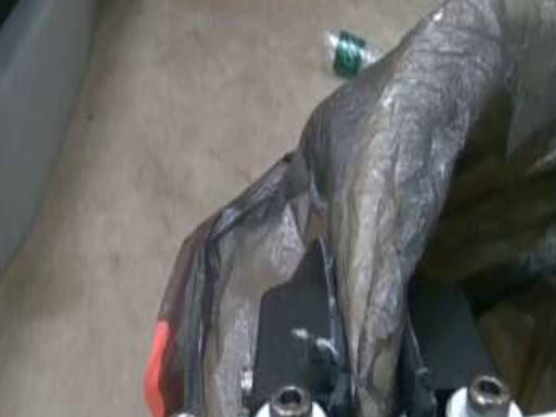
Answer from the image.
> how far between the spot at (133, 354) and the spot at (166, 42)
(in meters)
Approximately 0.654 meters.
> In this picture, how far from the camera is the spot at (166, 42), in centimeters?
It's about 116.2 centimeters away.
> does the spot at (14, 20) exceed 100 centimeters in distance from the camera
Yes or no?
no
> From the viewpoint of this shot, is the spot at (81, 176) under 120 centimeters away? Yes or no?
yes
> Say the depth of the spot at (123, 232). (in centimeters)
It's about 79.5 centimeters away.
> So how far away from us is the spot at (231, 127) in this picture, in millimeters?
The depth is 977 millimeters.
